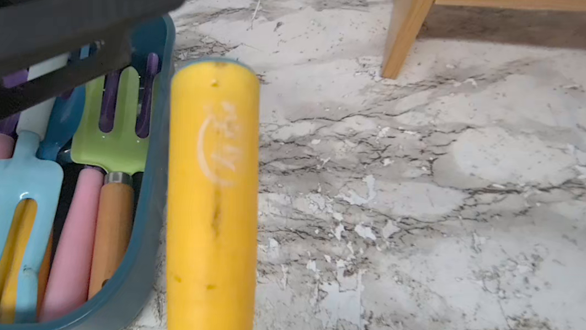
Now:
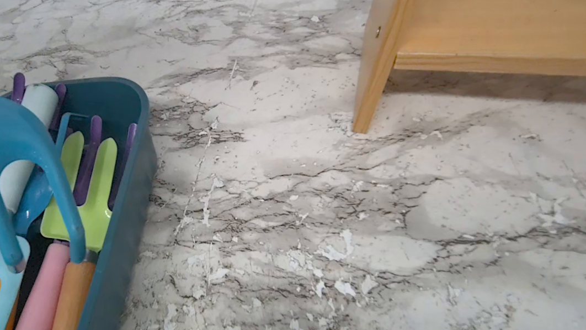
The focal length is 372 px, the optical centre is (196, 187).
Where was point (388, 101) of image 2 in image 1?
[420, 47]
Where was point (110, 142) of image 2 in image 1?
[132, 72]
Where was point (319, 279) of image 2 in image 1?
[338, 223]
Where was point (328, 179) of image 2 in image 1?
[352, 124]
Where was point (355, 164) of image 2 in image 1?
[382, 110]
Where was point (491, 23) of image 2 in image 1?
out of view
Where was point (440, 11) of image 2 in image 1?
out of view
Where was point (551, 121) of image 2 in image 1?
out of view
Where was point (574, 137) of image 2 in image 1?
out of view
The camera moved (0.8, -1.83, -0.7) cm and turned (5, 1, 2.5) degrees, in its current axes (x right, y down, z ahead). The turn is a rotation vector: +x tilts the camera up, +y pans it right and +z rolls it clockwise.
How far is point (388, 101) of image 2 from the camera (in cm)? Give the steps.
In image 1: (420, 47)
Lens distortion: small, but non-square pixels can throw off triangulation
Depth ≈ 32.3 cm
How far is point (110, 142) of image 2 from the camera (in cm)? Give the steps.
In image 1: (132, 72)
Lens distortion: small, but non-square pixels can throw off triangulation
Depth ≈ 30.6 cm
